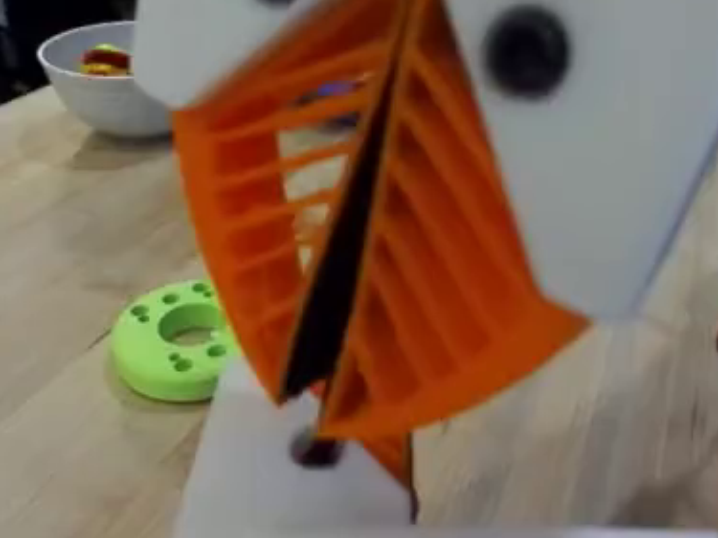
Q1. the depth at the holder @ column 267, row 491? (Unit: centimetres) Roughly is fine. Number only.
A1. 12

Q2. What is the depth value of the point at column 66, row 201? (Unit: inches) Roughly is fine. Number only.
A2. 22

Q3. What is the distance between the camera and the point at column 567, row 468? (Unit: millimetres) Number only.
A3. 350

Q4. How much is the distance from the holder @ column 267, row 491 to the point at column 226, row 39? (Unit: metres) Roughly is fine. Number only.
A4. 0.08

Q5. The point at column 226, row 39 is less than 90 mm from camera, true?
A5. no

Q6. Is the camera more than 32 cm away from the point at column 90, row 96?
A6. yes

